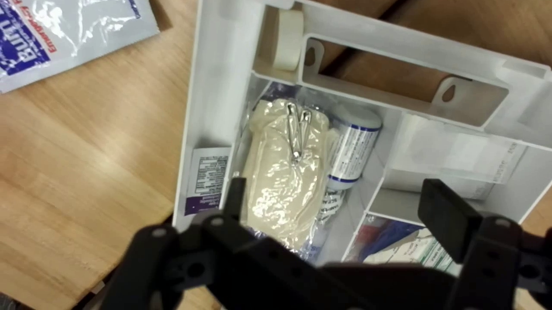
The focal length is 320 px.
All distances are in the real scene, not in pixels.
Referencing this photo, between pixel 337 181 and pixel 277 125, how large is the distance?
0.056m

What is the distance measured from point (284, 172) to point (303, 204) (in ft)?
0.087

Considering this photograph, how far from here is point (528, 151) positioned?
210mm

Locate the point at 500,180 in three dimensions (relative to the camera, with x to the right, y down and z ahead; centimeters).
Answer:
(15.6, 1.7, 22.0)

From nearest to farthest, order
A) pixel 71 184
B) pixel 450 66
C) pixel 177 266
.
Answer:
1. pixel 177 266
2. pixel 450 66
3. pixel 71 184

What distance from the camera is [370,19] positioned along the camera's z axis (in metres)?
0.159

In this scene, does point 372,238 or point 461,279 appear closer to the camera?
point 461,279

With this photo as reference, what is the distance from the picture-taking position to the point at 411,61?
16.7cm

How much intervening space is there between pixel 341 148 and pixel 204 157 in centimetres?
9.8

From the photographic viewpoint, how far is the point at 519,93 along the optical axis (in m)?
0.206

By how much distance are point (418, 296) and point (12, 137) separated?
0.299 meters

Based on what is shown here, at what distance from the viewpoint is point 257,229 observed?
228 millimetres

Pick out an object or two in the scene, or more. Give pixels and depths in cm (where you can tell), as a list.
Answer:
- clear-wrapped beige bandage (276, 185)
- white bottle (353, 151): 19.9 cm

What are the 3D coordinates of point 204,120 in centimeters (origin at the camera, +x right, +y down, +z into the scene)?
(-5.0, -2.4, 22.2)

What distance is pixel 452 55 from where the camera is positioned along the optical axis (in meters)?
0.164

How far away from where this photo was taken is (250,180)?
0.208 metres

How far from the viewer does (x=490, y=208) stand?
23.0cm

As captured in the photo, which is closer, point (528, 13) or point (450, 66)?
point (450, 66)
